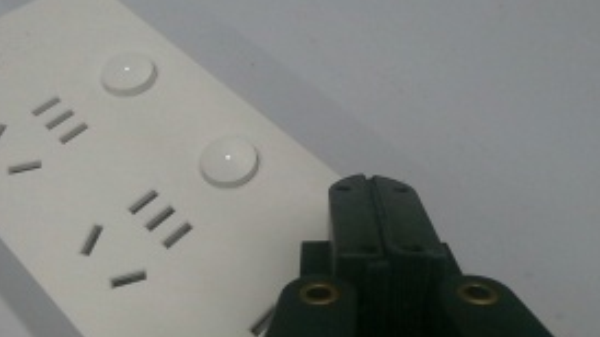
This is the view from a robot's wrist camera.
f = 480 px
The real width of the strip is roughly 6.5 centimeters.
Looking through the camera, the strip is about 11.3 centimeters away.
